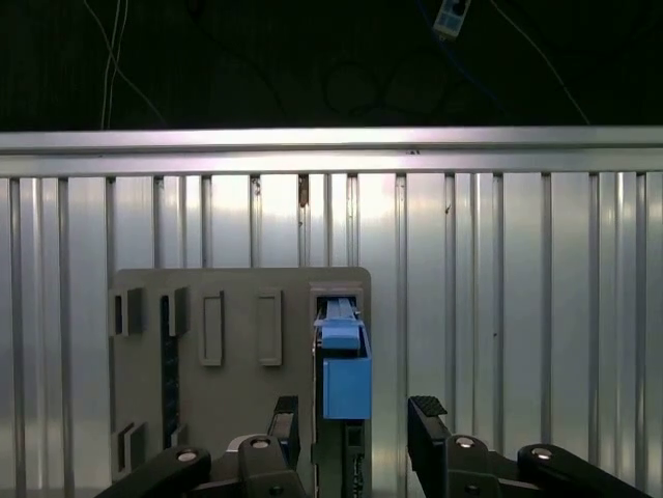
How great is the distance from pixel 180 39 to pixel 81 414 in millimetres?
1096

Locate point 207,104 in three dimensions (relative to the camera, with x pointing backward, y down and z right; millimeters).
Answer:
(-1132, -413, -335)

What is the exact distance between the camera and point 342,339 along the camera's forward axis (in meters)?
0.173

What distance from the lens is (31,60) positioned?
114.5cm

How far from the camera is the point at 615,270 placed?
338 millimetres

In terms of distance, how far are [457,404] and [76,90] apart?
1285 millimetres

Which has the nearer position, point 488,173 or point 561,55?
point 488,173

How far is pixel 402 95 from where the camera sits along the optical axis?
3.722 ft

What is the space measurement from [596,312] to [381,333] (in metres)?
0.179

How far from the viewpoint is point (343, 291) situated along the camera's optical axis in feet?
1.007

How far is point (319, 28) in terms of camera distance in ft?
3.714

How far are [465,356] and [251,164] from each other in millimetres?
237

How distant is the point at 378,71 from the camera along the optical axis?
1134mm

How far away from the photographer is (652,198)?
33.7cm

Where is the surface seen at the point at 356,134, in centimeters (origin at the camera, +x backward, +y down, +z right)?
(-33.5, -9.7, 2.3)

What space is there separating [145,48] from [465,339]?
3.927ft

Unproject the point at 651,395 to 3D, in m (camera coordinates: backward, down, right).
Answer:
(-0.339, 0.118, 0.268)

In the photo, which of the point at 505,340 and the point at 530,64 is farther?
the point at 530,64

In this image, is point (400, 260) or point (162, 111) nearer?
point (400, 260)

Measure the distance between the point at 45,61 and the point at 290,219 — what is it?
1.227 metres

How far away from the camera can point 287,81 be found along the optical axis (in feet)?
3.724
